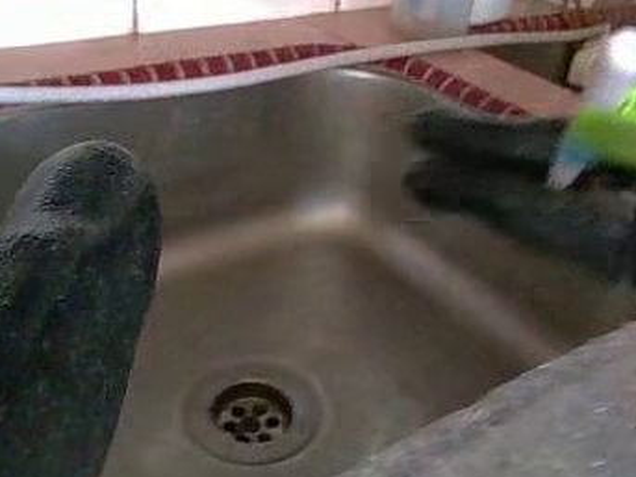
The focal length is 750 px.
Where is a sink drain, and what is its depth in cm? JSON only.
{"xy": [253, 412], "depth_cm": 45.6}
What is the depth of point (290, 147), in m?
0.57
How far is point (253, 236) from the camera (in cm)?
57.7
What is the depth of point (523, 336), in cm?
51.8
